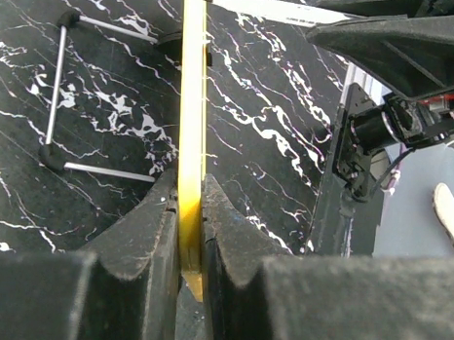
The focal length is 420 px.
[INFO] approach-axis distance from the fingertips to the white marker at x=295, y=14 (cm): 9.8
[INFO] end effector lateral offset to the white marker at x=295, y=14 (cm): right 5.3
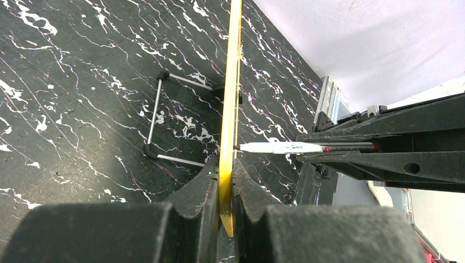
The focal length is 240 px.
[INFO] approach-axis distance from the fingertips to the marker (cm): 3.5
[INFO] end effector lateral offset to the marker (cm): right 4.7
